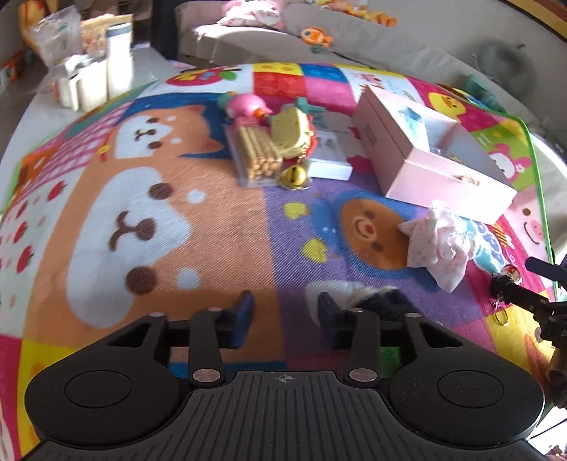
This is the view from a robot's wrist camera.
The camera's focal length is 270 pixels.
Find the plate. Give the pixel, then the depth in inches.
The camera can't see the plate from here.
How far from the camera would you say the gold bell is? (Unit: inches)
~9.3 in
